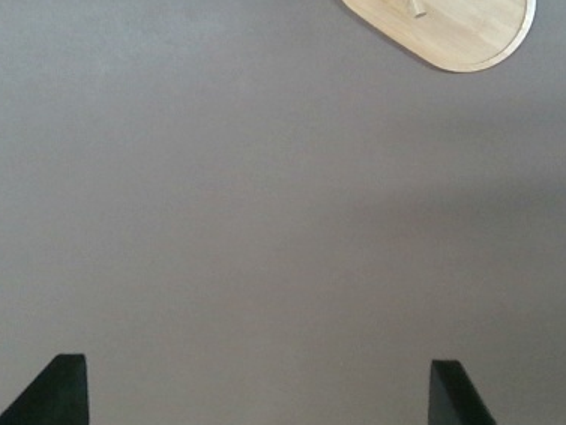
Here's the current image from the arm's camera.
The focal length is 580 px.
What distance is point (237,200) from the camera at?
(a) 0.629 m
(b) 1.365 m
(a) 0.629 m
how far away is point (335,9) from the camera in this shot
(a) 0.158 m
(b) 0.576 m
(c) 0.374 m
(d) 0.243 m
(b) 0.576 m
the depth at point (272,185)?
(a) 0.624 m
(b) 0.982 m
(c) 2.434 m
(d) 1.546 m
(a) 0.624 m
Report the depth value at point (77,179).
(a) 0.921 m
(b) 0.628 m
(b) 0.628 m
